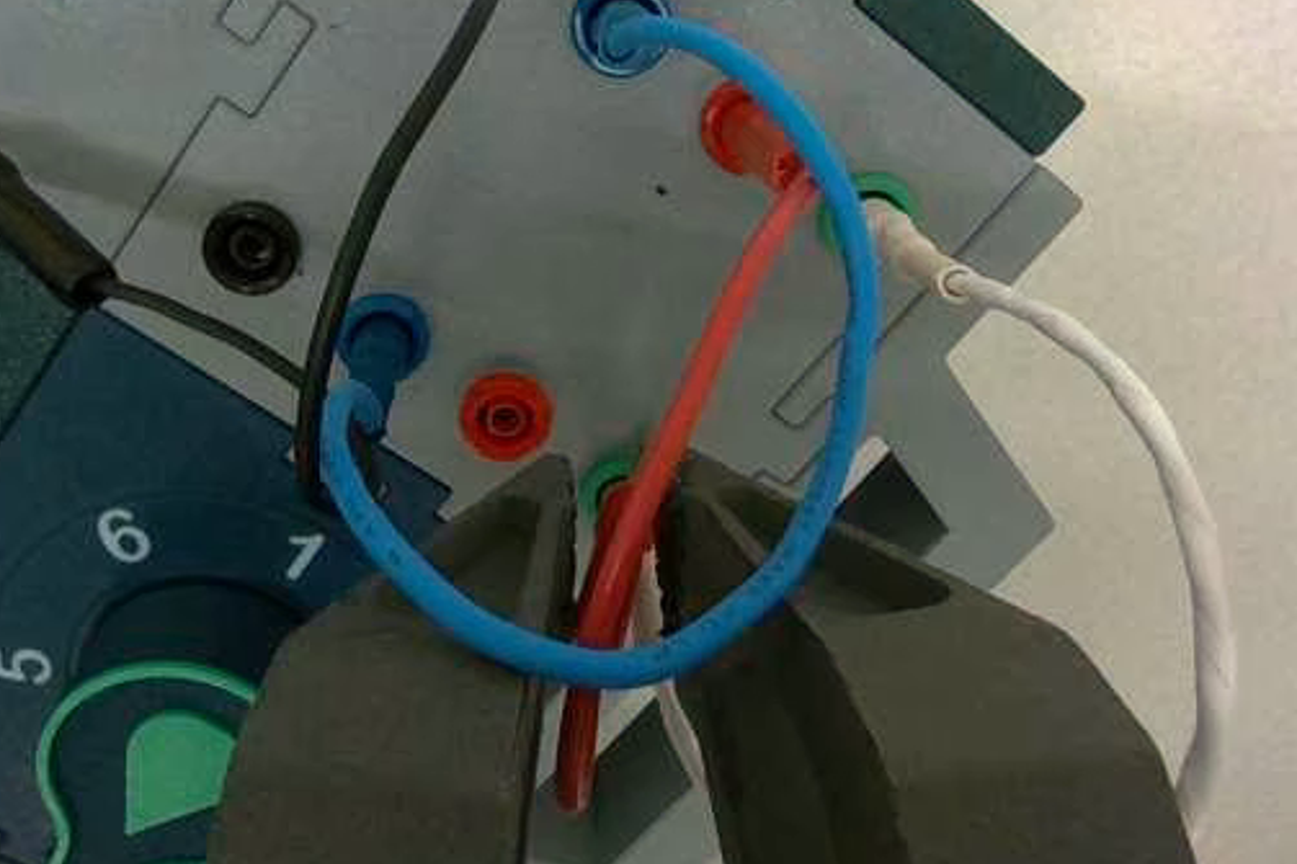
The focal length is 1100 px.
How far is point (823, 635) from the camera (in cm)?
8.3
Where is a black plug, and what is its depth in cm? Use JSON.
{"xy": [3, 184], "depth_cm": 14.2}
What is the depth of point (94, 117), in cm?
15.3
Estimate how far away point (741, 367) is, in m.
0.170
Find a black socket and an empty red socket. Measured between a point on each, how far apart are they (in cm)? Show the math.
Black socket: pixel (248, 248), depth ≈ 15.9 cm
Empty red socket: pixel (504, 413), depth ≈ 17.0 cm
Offset in the image plane ≈ 4.4 cm
Depth offset = 17.0 - 15.9 = 1.1 cm
Total distance = √(offset in the image plane² + depth offset²) = √(4.4² + 1.1²) = 4.5 cm
